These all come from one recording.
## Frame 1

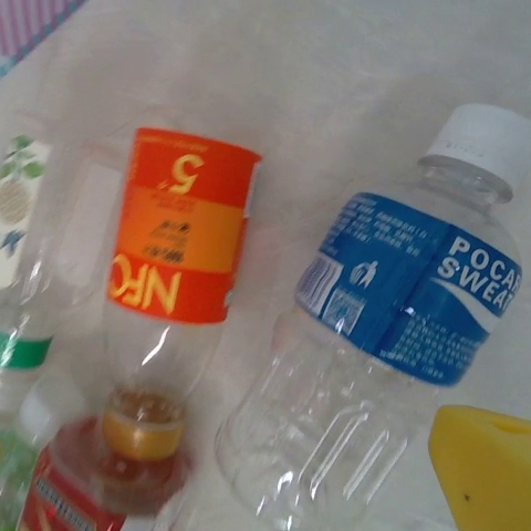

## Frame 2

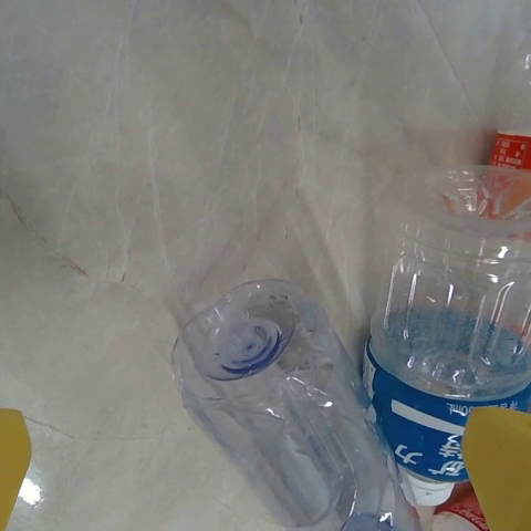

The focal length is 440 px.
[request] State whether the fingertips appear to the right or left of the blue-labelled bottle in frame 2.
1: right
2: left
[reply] 2
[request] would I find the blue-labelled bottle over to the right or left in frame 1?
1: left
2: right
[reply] 2
